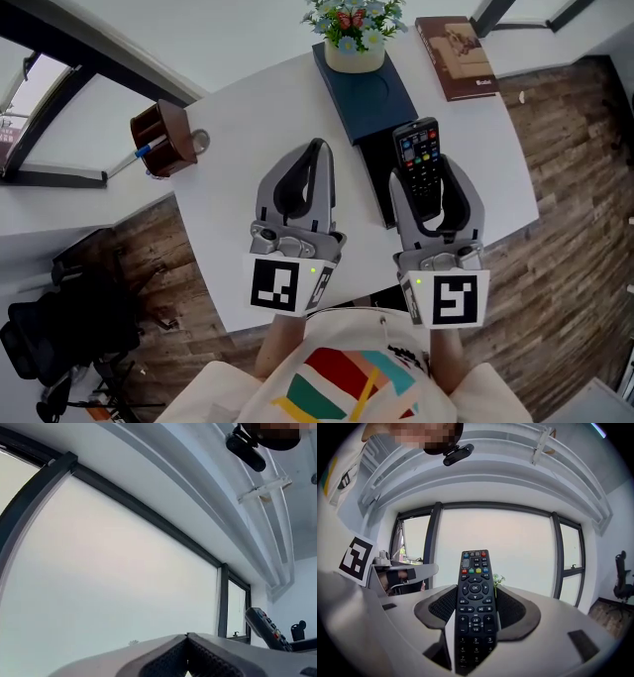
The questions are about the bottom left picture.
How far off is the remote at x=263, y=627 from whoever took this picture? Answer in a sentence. From the lens, the remote at x=263, y=627 is about 9.6cm away.
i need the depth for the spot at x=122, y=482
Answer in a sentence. The distance from the camera to the spot at x=122, y=482 comes out to 80.4cm.
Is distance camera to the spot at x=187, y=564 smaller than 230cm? Yes.
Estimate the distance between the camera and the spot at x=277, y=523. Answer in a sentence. The spot at x=277, y=523 lies at roughly 212.2cm from the camera.
